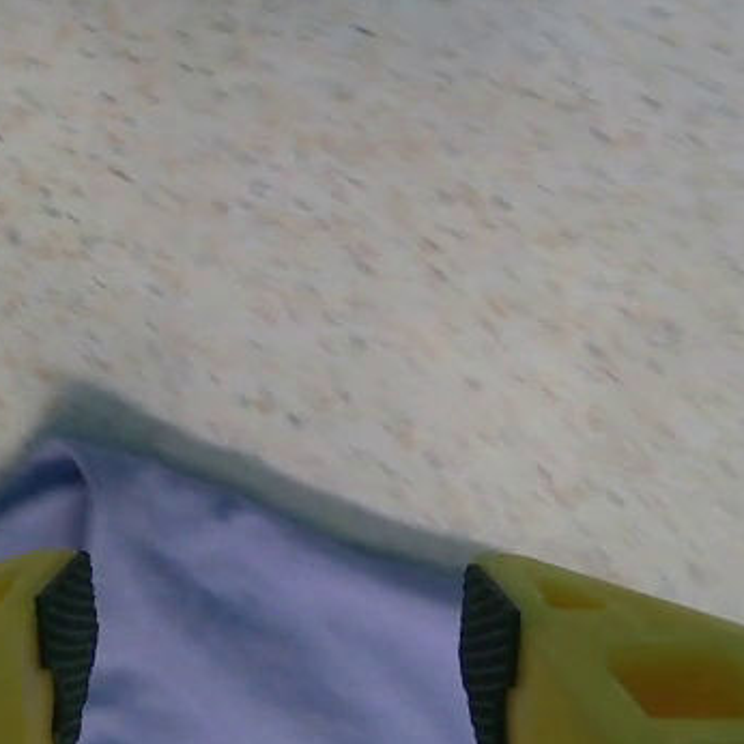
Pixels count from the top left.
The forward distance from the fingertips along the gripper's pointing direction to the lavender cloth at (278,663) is 3.2 in.
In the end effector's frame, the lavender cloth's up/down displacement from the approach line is 4.4 in down.
